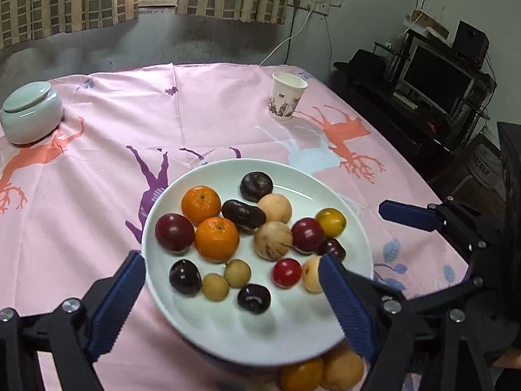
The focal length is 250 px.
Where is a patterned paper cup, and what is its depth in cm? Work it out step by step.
Position in the image: (287, 95)
Edges: (270, 91), (300, 99)
Apparent span = sqrt((300 - 270)^2 + (99 - 91)^2) = 31 px
Real span ≈ 5.8 cm
Depth = focal length * real span / apparent span = 250 * 5.8 / 31 = 46.8 cm
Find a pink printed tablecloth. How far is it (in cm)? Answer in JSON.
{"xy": [107, 180], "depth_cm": 32.7}
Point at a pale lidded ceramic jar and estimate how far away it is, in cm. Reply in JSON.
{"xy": [32, 112], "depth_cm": 33.2}
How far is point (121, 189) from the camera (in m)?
0.319
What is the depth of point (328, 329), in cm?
20.8
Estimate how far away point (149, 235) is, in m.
0.243
